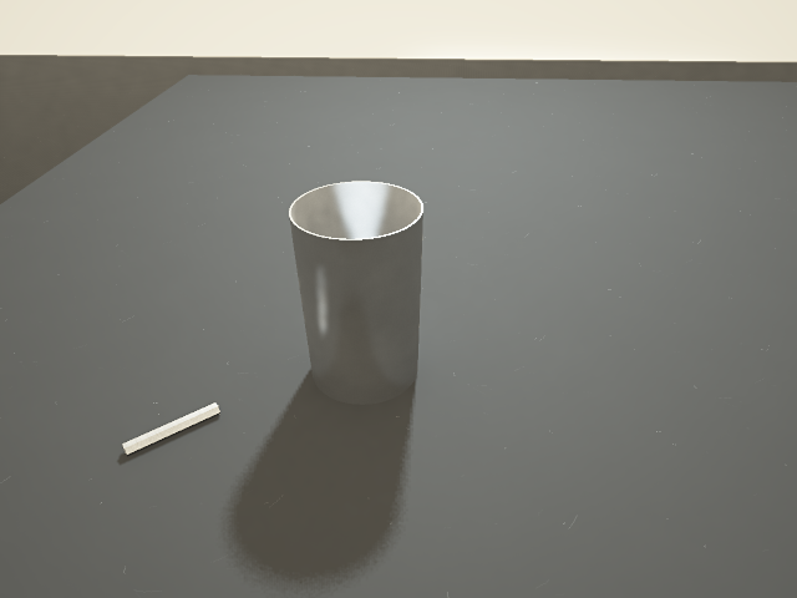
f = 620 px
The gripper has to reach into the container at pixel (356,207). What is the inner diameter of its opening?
3.2 inches
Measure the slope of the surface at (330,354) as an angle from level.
89 deg
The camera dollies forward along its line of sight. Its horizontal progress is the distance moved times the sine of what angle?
56 deg
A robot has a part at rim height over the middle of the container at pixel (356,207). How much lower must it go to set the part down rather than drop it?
5.0 inches
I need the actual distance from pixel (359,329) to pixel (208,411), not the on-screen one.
4.6 inches
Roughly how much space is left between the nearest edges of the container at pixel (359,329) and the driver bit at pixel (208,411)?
2.6 inches
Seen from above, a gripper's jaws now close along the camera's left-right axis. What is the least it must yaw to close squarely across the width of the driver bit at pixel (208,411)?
54 deg
